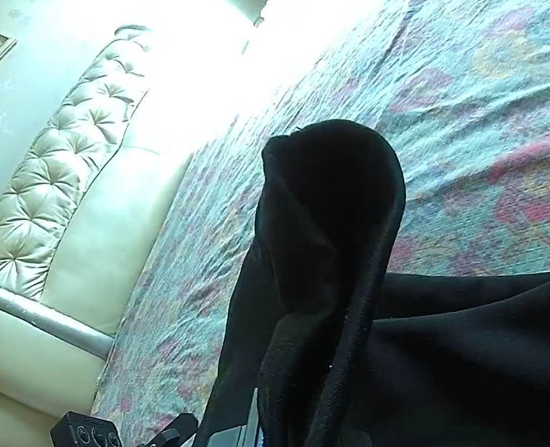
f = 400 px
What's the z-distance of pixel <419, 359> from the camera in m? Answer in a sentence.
The camera is separated from pixel <419, 359> by 0.20 metres.
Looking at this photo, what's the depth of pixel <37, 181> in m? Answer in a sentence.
The image puts pixel <37, 181> at a depth of 1.21 metres.
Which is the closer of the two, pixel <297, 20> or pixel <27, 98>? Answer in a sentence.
In this photo, of pixel <297, 20> and pixel <27, 98>, the one closer to the camera is pixel <297, 20>.
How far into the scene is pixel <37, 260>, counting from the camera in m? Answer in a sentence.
The scene depth at pixel <37, 260> is 1.09 metres.
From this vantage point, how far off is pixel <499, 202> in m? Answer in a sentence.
The estimated depth of pixel <499, 202> from the camera is 0.25 metres.
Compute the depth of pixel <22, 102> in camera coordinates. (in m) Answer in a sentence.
In this image, the depth of pixel <22, 102> is roughly 1.49 metres.
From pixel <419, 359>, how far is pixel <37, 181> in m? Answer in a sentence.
In the real scene, pixel <419, 359> and pixel <37, 181> are separated by 1.38 metres, point to point.
